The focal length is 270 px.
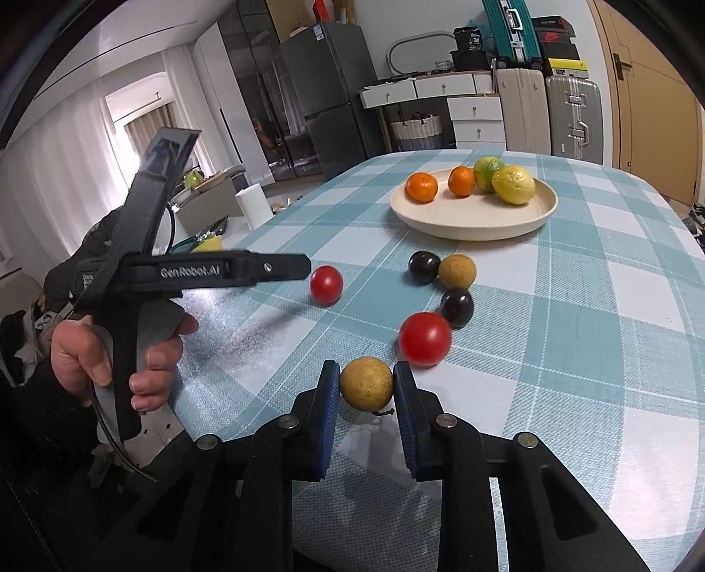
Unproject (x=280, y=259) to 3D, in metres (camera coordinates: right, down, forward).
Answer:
(-0.055, -0.029, 0.169)

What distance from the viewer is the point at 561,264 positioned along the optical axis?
0.562ft

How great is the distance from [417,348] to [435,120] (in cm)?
180.3

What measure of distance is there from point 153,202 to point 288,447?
0.147 metres

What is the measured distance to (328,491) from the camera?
10.3 centimetres

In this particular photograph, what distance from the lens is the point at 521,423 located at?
0.103 meters

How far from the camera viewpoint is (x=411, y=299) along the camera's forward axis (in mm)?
187

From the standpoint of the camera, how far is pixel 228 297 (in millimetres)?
262

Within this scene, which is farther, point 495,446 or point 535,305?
point 535,305

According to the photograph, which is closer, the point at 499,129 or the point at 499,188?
the point at 499,188

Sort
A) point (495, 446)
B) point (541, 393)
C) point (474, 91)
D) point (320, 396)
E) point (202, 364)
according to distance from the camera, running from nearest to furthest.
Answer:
point (495, 446) → point (320, 396) → point (541, 393) → point (202, 364) → point (474, 91)

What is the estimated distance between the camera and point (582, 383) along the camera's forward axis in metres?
0.103

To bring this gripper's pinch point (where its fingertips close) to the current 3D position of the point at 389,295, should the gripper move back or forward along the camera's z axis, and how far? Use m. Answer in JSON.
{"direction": "forward", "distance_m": 0.067}

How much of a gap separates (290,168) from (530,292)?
2.674m

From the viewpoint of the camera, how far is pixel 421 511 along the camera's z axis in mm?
87

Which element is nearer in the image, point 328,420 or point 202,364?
point 328,420

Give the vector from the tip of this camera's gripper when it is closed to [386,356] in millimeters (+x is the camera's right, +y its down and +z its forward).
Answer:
(11, -6, 27)

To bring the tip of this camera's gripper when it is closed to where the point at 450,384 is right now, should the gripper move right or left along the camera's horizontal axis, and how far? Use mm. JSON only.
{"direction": "right", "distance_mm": 43}

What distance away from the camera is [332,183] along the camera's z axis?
482 millimetres

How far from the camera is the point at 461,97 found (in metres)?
1.165

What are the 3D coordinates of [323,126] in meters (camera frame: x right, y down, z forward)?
(-0.320, -1.349, 1.717)

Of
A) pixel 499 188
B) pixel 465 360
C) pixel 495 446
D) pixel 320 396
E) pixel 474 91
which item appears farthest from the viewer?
pixel 474 91

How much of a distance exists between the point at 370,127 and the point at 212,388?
6.658 feet

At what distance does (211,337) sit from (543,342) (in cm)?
25.9

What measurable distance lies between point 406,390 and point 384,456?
4.4cm

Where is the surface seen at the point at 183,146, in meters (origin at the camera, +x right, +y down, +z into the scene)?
(-0.111, -0.097, 0.117)

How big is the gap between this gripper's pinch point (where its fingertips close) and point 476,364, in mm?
59
